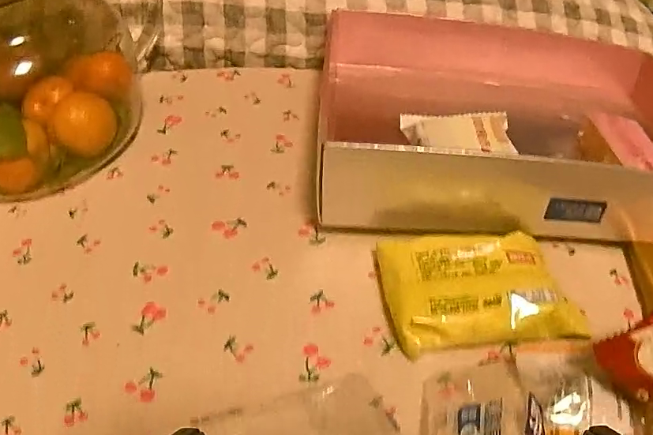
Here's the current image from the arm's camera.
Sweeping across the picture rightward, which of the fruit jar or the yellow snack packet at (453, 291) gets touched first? the fruit jar
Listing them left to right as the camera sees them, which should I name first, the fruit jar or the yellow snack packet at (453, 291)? the fruit jar
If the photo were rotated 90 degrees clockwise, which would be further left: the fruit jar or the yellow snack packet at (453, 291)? the yellow snack packet
